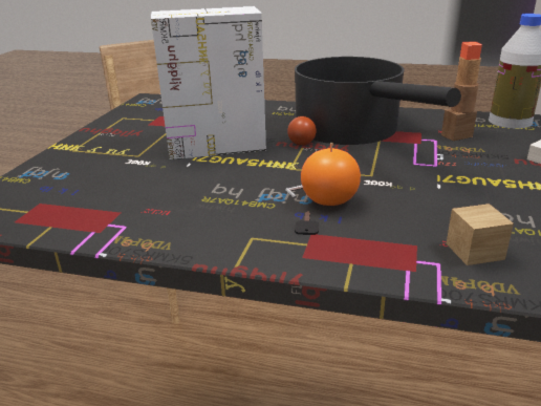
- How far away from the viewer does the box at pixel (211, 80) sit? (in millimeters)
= 718
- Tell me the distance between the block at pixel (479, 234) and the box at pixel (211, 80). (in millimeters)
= 411
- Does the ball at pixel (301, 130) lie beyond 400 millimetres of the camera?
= Yes.
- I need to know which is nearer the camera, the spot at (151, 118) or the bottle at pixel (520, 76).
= bottle at pixel (520, 76)
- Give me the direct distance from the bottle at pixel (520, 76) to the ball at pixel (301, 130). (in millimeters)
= 351
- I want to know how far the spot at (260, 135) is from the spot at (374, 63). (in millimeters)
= 259
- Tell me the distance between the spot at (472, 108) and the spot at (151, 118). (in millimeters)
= 534
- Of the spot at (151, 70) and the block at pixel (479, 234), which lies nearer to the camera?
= block at pixel (479, 234)
